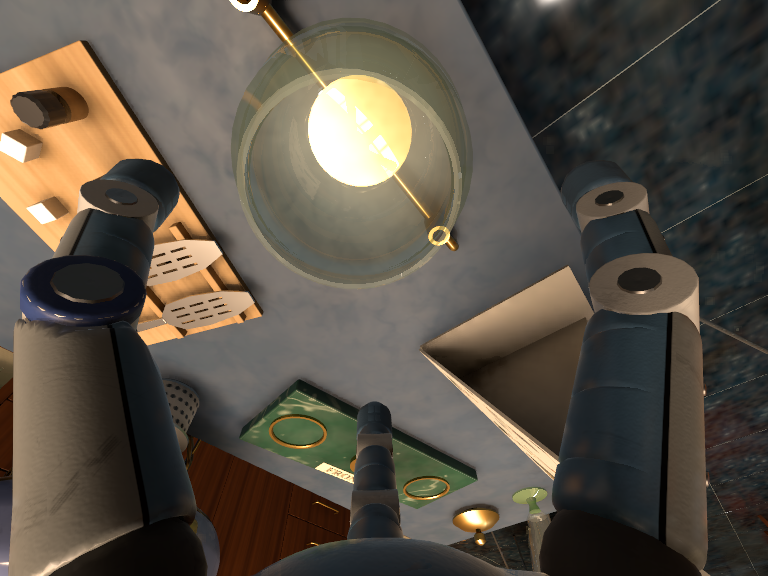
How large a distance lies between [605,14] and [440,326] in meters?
0.994

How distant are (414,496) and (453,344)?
0.367m

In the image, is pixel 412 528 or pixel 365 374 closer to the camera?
pixel 365 374

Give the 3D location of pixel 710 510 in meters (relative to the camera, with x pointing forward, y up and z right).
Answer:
(2.658, -1.749, 2.566)

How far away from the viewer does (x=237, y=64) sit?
0.249 m

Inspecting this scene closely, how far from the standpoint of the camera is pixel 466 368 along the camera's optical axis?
1.462ft

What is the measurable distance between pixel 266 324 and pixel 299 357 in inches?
2.52

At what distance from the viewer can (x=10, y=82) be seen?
24.5 cm

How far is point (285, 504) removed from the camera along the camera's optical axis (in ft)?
5.945

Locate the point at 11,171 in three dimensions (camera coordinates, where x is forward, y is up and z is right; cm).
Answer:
(28.1, 9.7, -31.0)

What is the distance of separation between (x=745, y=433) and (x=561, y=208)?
2.778 meters

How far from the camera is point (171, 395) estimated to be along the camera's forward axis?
426 millimetres

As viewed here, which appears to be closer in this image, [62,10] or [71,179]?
[62,10]

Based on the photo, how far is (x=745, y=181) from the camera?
111.8cm

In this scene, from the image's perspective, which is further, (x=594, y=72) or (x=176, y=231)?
(x=594, y=72)

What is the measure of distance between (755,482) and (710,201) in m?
2.578

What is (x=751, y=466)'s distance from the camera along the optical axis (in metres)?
2.258

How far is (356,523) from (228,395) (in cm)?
41.7

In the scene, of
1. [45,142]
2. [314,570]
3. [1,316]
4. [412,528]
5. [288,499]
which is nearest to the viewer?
[314,570]

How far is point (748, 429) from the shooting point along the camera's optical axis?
1993 mm

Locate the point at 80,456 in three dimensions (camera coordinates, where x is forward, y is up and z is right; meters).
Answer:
(0.045, -0.022, -0.041)

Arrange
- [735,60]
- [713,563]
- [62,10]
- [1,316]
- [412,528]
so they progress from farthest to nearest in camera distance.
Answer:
[713,563] > [735,60] > [412,528] > [1,316] > [62,10]

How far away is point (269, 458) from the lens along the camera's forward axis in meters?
0.567
